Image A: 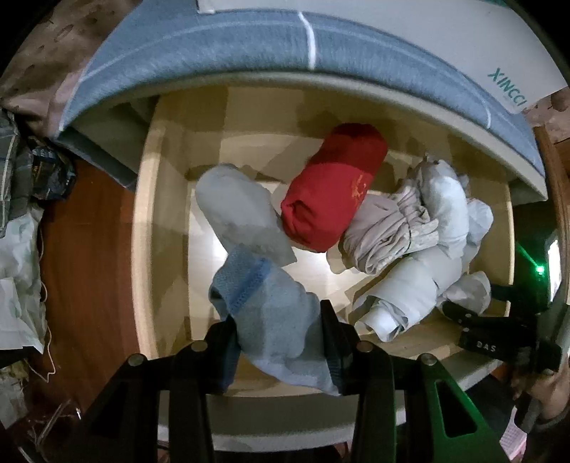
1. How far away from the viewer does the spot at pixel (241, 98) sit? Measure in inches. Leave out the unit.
8.1
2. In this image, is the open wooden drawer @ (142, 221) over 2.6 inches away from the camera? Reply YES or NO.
YES
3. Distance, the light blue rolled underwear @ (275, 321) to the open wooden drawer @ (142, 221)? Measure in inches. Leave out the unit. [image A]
4.1
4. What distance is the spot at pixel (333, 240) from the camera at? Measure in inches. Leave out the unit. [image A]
7.1
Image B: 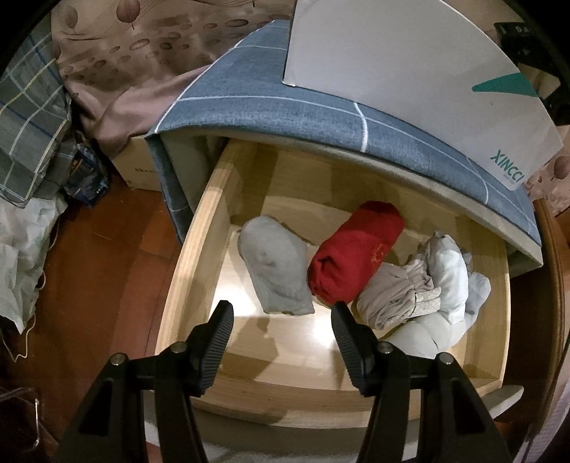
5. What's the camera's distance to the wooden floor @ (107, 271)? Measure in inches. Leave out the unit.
19.2
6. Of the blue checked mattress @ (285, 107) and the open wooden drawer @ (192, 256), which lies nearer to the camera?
blue checked mattress
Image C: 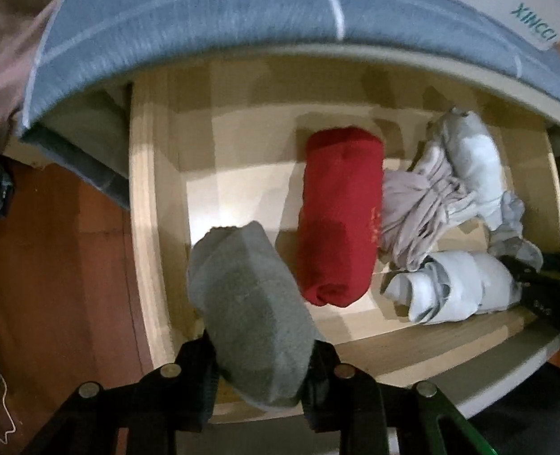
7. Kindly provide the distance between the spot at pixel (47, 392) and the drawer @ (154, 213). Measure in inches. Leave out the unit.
29.7
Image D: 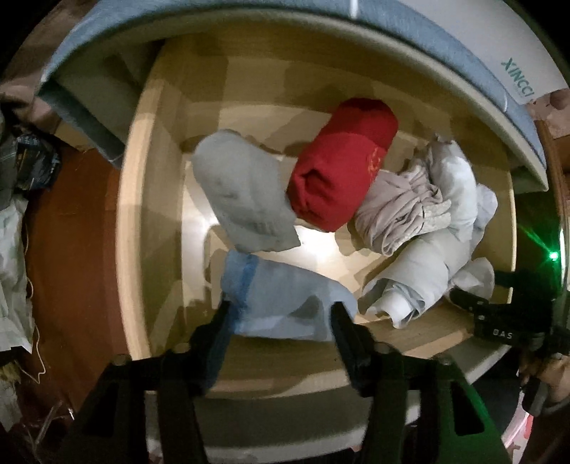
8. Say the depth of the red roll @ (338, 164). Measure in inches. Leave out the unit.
5.3
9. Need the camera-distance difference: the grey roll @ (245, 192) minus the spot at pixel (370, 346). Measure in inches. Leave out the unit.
1.6
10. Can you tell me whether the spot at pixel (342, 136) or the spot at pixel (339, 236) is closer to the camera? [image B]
spot at pixel (342, 136)
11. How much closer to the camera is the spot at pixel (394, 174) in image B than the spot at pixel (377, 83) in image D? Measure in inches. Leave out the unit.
3.1
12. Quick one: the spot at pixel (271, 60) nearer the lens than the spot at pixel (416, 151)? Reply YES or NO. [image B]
NO
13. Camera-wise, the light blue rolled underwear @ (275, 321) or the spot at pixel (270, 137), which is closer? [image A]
light blue rolled underwear @ (275, 321)
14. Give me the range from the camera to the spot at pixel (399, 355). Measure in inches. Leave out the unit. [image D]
2.6
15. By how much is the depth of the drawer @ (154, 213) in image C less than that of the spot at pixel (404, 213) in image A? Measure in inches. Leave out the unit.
1.6
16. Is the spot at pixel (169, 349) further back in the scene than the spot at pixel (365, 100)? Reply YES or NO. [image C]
NO
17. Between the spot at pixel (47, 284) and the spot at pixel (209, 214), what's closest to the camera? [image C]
spot at pixel (209, 214)
